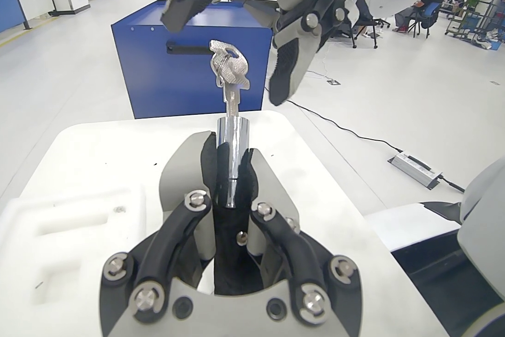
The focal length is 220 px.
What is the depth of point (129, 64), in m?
0.587
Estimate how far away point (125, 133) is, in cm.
54.7
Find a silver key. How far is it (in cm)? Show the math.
Location: (228, 62)
Endpoints: (216, 80), (247, 70)
Apparent span = √((247 - 216)² + (80 - 70)²) = 33 px
True span ≈ 2.0 cm
Distance from the camera = focal length · true span / apparent span = 220 · 2.0 / 33 = 13.3 cm
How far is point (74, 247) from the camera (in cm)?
28.6
